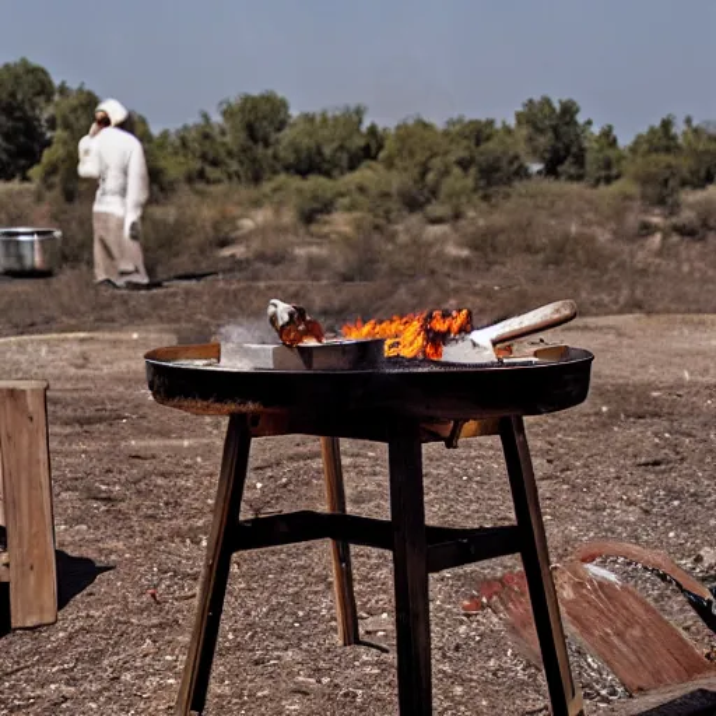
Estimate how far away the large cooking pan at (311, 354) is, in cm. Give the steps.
Opposite edges: (219, 355), (383, 355)
Actual size ≈ 38.2 cm
Size in pixels = 383 - 219 = 164 px
Focal length ≈ 1350 px
Distance = focal length · actual size / size in pixels = 1350 · 38.2 / 164 = 314.5 cm
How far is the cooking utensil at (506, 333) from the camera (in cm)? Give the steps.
Opposite edges: (440, 359), (577, 311)
Actual size ≈ 37.8 cm
Size in pixels = √((577 - 440)² + (359 - 311)²) = 145 px
Distance = focal length · actual size / size in pixels = 1350 · 37.8 / 145 = 351.9 cm
